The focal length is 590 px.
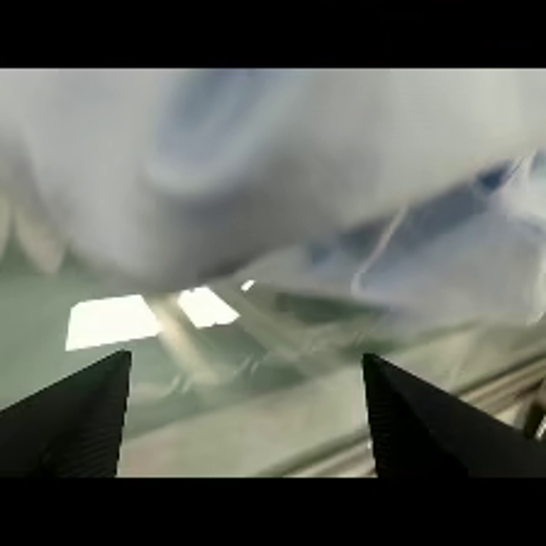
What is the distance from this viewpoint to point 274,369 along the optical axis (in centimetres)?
27.4

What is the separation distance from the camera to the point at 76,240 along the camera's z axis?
0.593 ft

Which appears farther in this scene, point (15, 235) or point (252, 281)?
point (252, 281)

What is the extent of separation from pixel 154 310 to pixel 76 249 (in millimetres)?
42

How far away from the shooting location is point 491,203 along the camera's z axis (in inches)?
13.10

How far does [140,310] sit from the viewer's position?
210mm

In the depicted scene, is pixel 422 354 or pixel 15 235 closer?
pixel 15 235

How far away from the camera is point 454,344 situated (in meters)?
0.38

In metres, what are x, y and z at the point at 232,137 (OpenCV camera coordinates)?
(-0.007, -0.050, 0.203)

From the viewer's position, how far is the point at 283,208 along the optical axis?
9.18 inches

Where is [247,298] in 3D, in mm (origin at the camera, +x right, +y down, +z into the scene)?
(-3, 7, 242)

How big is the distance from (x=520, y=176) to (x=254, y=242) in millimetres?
194

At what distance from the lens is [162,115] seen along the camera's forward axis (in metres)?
0.18

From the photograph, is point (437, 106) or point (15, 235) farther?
point (437, 106)

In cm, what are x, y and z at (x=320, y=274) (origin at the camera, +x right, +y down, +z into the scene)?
(3.0, -0.4, 26.5)

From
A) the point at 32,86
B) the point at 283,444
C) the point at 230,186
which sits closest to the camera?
the point at 32,86

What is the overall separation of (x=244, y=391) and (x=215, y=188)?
0.10m

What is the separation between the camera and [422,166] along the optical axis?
278mm

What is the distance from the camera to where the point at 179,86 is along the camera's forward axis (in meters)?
0.18

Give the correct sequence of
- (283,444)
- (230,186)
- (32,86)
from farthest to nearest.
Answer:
(283,444) > (230,186) > (32,86)

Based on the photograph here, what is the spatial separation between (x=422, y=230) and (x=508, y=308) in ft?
0.49

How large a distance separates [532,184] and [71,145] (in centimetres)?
28.8

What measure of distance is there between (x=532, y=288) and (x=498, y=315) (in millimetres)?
40
